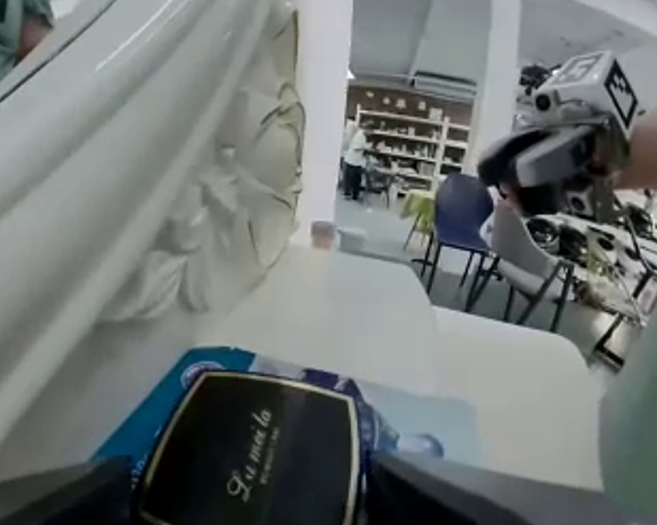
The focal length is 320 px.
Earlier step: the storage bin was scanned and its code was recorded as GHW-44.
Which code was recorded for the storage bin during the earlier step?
GHW-44
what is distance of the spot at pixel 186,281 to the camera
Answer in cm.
12.9
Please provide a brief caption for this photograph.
Gripper view of a table in a workshop
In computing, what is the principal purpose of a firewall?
Filtering network traffic
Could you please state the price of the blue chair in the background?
The photo cannot show that.
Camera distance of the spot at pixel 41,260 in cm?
4.4
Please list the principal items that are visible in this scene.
Black case, blue packet, white table, chairs, shelves, handheld device
